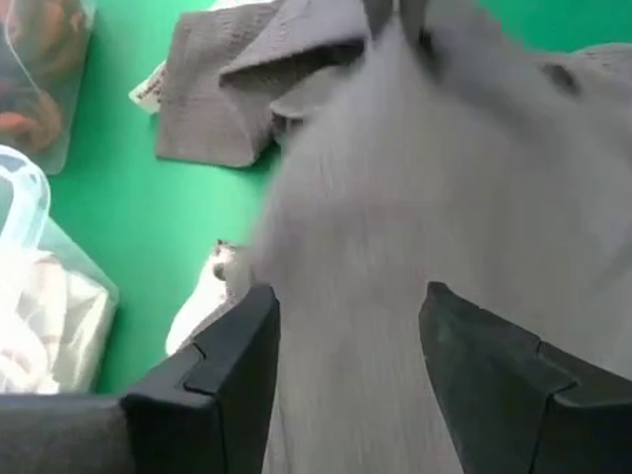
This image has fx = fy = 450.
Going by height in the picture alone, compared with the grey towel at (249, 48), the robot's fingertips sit lower.
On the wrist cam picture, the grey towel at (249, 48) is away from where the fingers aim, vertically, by 7.0 cm up.
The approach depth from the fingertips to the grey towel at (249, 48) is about 28.9 cm.
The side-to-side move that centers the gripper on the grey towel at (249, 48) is 5.7 cm left.
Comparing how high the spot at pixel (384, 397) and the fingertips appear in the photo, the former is lower.
